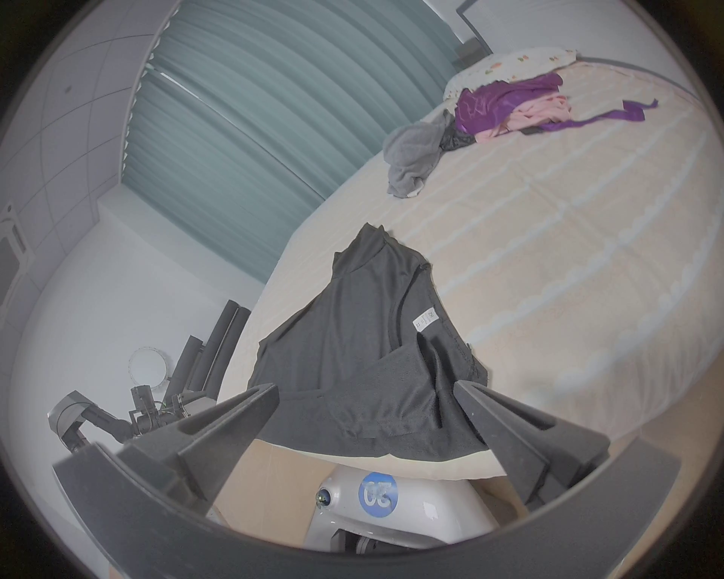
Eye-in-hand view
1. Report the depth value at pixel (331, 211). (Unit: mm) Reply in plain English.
The depth of pixel (331, 211) is 977 mm.
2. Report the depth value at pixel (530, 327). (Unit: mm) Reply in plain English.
The depth of pixel (530, 327) is 139 mm.
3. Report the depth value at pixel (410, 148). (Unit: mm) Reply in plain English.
The depth of pixel (410, 148) is 414 mm.
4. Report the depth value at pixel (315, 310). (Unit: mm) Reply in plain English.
The depth of pixel (315, 310) is 451 mm.
